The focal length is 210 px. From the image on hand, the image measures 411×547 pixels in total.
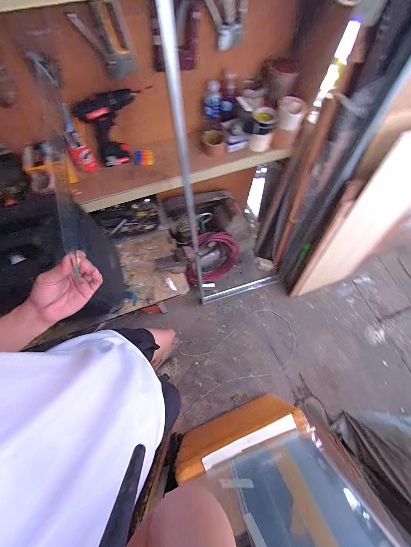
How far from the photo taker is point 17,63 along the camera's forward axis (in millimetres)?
542

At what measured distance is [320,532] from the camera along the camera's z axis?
70.0 cm

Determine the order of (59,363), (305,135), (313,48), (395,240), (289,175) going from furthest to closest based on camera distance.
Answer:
(395,240) → (289,175) → (305,135) → (313,48) → (59,363)

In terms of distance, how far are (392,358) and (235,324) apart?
102.7 cm

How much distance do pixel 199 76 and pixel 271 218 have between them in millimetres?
802

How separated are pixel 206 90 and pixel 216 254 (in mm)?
759

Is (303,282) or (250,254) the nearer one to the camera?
(303,282)

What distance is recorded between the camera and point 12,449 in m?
0.17

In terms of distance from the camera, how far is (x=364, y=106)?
1.999 feet

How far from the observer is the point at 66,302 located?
0.35 meters

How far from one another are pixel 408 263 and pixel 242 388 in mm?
1517

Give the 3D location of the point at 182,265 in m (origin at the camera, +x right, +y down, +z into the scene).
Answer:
(-0.086, -0.029, 0.762)

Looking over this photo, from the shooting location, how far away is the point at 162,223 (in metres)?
0.86

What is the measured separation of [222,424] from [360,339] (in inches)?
41.18

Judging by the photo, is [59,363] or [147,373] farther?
[147,373]

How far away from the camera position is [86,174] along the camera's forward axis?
78.3 cm

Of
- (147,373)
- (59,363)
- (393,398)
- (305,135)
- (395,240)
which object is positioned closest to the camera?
(59,363)

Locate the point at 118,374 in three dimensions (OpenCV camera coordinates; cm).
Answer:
(-16.5, 19.1, 39.3)

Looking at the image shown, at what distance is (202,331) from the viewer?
1.38 m

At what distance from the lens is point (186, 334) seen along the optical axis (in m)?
1.38

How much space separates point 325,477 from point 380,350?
873mm

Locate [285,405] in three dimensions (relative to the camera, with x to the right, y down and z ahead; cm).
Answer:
(37.9, 62.7, 99.0)

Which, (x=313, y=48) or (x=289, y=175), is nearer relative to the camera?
(x=313, y=48)
